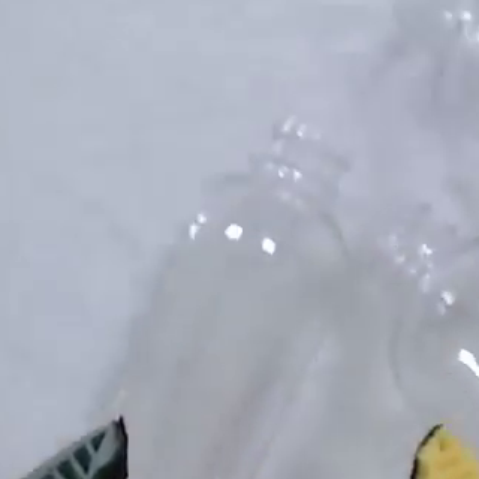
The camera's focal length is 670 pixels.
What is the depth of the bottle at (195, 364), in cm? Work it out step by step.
Real span: about 4.4 cm
Endpoints: (133, 334), (287, 409)
Span in the image = sqrt((287 - 133)^2 + (409 - 334)^2) = 171 px
Depth = focal length * real span / span in the image = 670 * 4.4 / 171 = 17.2 cm
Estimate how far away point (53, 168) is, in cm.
18.5
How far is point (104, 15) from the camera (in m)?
0.184
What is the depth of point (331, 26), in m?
0.167
